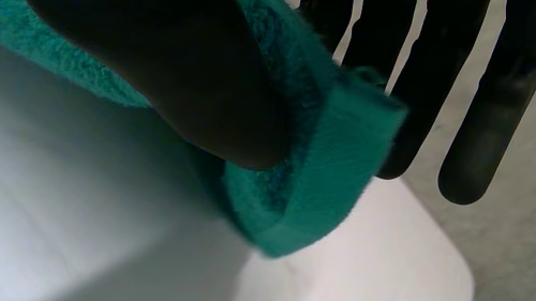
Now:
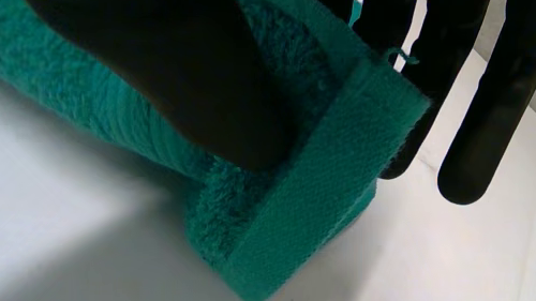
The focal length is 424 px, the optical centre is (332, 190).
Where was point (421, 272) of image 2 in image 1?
out of view
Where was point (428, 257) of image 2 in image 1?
out of view
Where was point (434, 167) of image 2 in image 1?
[296, 267]
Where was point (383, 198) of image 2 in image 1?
out of view
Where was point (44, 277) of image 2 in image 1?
out of view
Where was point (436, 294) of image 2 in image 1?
out of view
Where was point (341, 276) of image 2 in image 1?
out of view
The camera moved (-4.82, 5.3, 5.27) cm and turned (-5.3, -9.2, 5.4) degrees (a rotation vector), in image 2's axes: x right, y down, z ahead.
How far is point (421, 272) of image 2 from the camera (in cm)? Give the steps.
Match in image 1: out of view, so can't triangulate
Estimated depth ≈ 25.8 cm
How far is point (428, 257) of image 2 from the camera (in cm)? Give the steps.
Match in image 1: out of view, so can't triangulate
Estimated depth ≈ 27.0 cm
